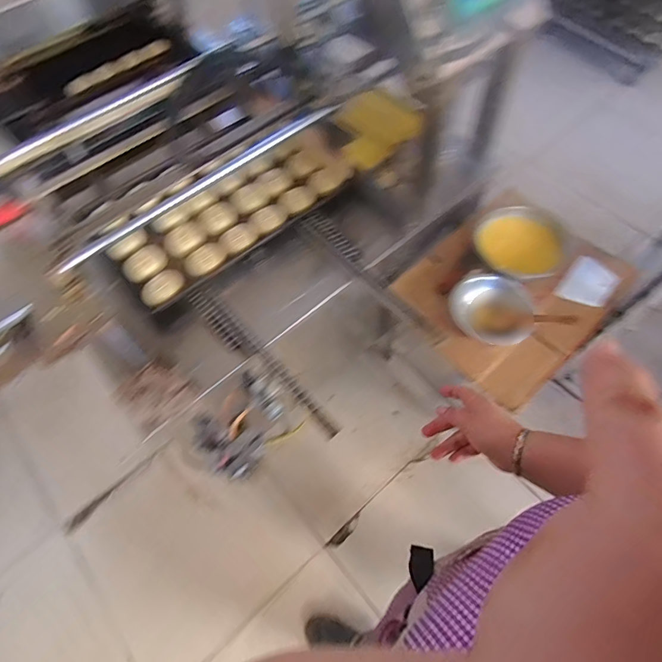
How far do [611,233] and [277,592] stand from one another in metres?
1.957

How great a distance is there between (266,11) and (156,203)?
51.4 centimetres

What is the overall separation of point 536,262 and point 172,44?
1310 mm

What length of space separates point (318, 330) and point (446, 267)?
1.845 feet

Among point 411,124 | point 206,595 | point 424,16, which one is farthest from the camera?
point 206,595

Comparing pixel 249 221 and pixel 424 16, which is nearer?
pixel 424 16

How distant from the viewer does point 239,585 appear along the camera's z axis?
1292 millimetres

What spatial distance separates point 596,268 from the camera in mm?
1103

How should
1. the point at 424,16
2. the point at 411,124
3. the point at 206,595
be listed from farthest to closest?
the point at 206,595 → the point at 411,124 → the point at 424,16

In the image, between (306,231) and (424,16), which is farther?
(306,231)

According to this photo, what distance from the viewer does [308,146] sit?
1055mm

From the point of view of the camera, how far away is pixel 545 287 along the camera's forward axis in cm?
103.9

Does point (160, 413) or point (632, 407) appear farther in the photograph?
point (160, 413)

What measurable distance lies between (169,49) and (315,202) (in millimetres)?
836

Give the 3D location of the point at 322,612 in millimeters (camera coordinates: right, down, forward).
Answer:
(-25, 814, 1225)

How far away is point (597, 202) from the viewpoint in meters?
1.991

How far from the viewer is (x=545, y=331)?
3.330ft

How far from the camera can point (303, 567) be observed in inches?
50.73

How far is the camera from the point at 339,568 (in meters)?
1.279

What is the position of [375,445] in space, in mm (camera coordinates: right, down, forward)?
(149, 379, 1408)

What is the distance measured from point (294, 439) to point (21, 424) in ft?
3.334

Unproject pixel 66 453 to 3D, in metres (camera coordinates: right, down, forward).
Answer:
(-0.997, 0.464, 1.599)

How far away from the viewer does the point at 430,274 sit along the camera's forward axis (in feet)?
3.886
